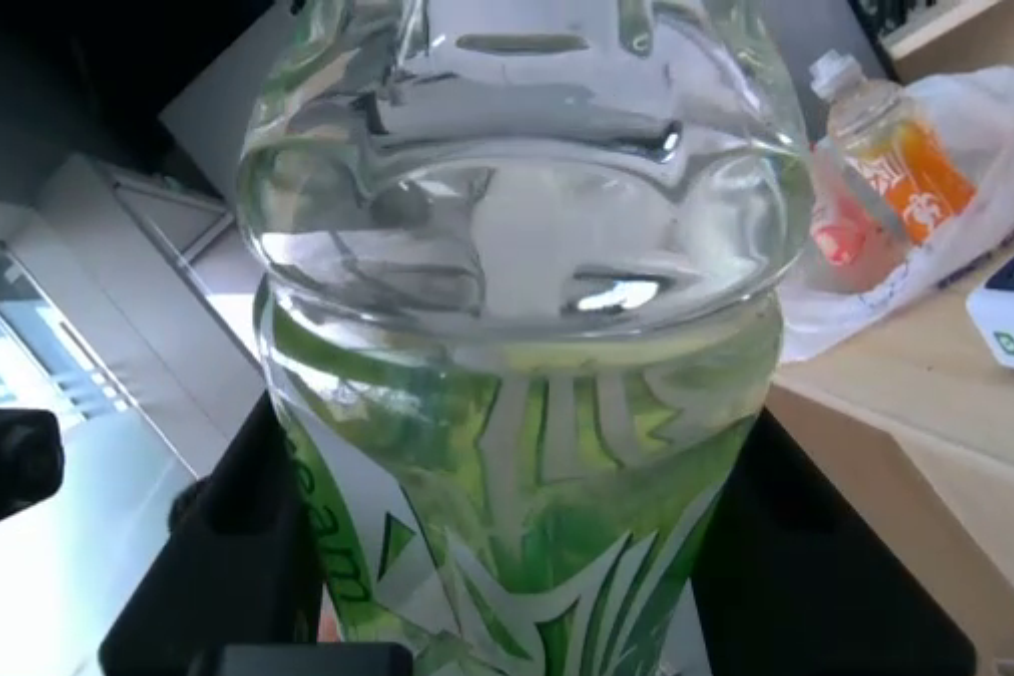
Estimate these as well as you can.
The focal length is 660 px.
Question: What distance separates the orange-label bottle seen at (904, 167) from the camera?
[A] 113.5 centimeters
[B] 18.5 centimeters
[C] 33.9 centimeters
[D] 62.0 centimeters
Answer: D

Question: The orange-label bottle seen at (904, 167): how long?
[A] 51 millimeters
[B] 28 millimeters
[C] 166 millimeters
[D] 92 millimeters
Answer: D

